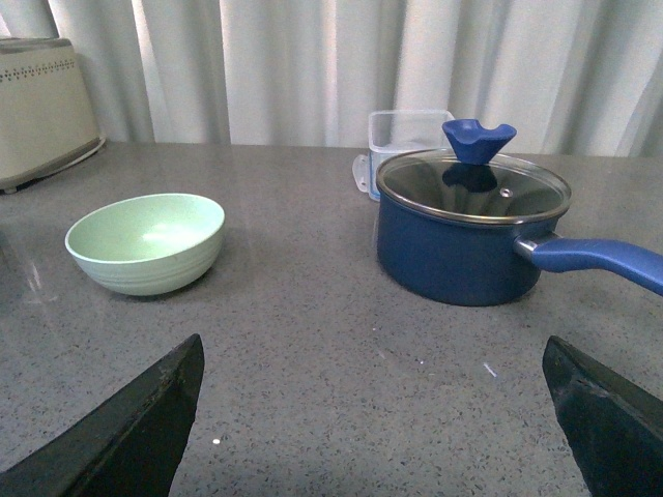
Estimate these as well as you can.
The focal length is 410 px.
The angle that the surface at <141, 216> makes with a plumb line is 16 degrees.
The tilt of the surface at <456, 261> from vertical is 5 degrees.
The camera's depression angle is 30 degrees.
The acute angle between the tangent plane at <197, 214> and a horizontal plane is 76 degrees.
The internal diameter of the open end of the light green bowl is 129 mm.
